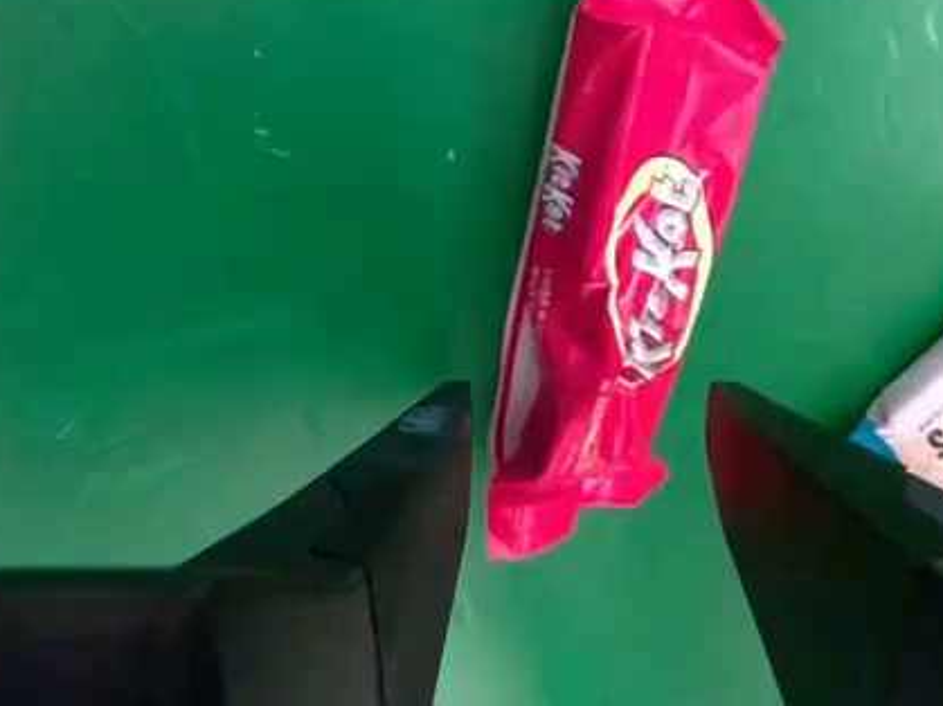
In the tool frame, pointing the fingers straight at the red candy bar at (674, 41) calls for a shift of 8 mm to the right and 54 mm up.
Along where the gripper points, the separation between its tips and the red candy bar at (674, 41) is 11 mm.
